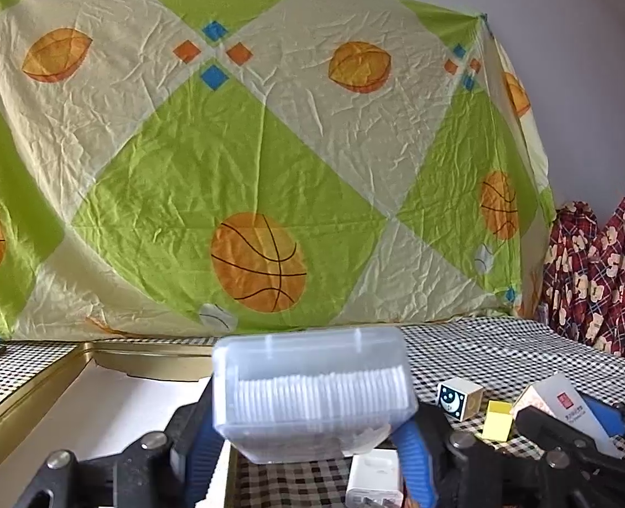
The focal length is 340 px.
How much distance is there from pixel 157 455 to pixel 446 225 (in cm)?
66.9

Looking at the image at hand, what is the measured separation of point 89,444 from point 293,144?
502mm

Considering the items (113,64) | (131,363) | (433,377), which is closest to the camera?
(131,363)

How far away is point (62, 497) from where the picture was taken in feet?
0.14

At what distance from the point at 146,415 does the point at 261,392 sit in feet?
0.89

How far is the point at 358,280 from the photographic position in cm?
59.1

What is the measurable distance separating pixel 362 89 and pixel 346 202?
22.6 cm

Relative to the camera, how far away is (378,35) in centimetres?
59.2

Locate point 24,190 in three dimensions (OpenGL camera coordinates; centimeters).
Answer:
(-47.6, 12.3, -40.4)

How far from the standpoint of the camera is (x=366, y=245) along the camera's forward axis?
592 mm

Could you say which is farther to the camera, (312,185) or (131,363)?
(312,185)

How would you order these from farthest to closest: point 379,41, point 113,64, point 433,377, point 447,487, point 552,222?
point 552,222
point 379,41
point 113,64
point 433,377
point 447,487

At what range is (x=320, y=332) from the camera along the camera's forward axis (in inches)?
3.41

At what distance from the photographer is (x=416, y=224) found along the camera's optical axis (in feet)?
2.05

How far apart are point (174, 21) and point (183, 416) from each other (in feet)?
2.07

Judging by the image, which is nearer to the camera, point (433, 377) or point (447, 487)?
point (447, 487)

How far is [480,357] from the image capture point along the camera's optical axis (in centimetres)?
46.8

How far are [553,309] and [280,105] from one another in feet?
2.70

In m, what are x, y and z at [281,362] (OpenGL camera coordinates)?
(-0.007, -0.026, -0.079)

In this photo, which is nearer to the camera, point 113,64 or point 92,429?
point 92,429

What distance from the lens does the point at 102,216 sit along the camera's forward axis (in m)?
0.45

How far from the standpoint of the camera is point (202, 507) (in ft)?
0.52

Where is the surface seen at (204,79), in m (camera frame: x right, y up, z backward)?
(-0.174, 0.292, -0.486)
